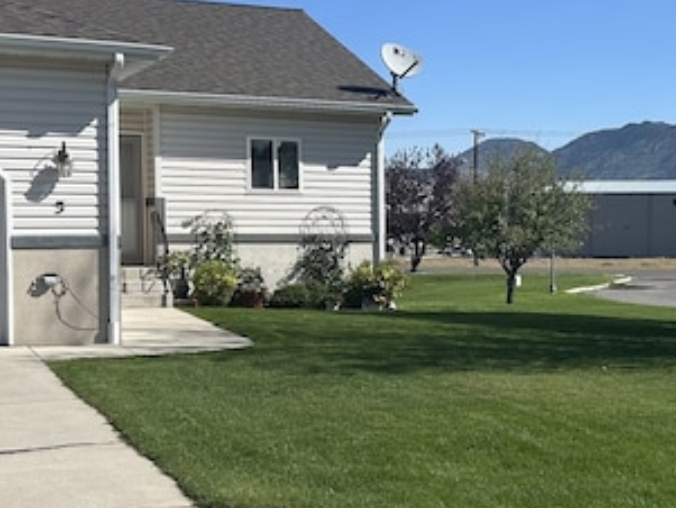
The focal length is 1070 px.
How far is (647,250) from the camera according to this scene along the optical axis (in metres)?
66.7

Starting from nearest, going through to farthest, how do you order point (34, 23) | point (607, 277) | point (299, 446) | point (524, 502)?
point (524, 502), point (299, 446), point (34, 23), point (607, 277)

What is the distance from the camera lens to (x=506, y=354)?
43.1 ft

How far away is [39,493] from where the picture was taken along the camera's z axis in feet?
22.4

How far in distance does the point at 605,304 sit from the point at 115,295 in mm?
18731

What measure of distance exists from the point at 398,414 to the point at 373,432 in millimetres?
735

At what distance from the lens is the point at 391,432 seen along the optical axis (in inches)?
321

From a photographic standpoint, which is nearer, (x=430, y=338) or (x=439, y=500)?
(x=439, y=500)

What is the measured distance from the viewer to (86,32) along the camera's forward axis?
13.4 meters

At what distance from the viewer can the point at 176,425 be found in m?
8.50

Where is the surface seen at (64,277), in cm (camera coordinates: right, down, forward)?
(-332, 28, 1357)

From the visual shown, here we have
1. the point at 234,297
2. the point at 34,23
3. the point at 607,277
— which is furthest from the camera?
the point at 607,277

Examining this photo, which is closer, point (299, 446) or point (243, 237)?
point (299, 446)

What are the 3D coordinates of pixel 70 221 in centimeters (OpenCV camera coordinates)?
(-326, -41, 1358)

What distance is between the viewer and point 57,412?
9363 mm

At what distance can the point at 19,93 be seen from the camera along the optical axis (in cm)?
1320

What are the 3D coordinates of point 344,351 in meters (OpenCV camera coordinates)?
(0.09, 1.15, 12.82)

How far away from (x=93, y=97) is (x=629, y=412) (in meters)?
7.86

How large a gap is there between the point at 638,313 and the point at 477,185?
11226 millimetres

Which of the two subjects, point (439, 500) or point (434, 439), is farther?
point (434, 439)

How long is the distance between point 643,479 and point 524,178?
27.2 metres

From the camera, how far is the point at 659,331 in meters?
16.9

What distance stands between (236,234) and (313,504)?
14.2 metres
